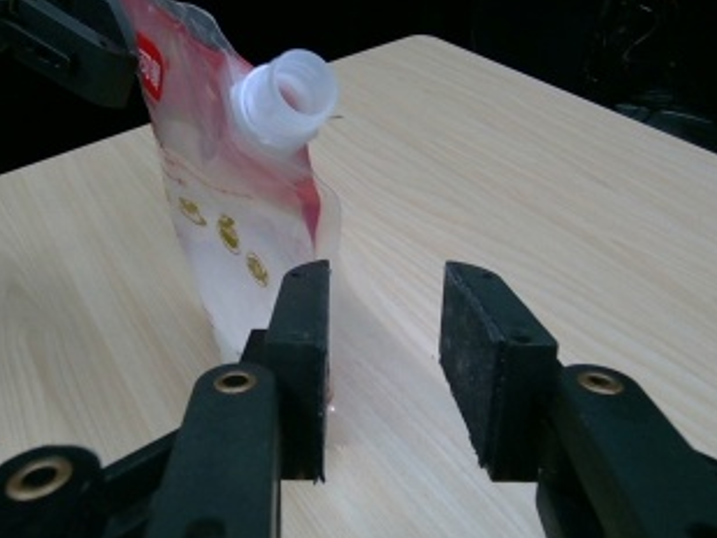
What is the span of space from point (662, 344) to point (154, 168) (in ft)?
1.34

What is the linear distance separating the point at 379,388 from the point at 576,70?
145.8 centimetres

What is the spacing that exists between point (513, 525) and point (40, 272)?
13.34 inches

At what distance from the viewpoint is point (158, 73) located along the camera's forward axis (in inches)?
6.58

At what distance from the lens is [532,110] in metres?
0.50

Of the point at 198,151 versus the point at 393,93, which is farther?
the point at 393,93

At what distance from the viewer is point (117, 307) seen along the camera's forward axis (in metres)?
0.33

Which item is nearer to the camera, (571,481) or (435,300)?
(571,481)

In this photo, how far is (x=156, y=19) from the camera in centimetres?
15.6

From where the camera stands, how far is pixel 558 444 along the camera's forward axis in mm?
71

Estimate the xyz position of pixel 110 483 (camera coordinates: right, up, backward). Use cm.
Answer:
(-3.0, -2.6, -6.0)

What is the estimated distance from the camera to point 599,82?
1.62 meters

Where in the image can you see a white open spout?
[288,100]

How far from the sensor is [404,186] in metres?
0.41

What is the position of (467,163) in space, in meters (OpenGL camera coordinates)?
(0.093, 0.090, -0.435)

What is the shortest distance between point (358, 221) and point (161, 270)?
147 millimetres

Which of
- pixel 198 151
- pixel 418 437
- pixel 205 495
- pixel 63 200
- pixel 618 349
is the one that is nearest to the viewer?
pixel 205 495

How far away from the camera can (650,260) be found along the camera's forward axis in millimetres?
351
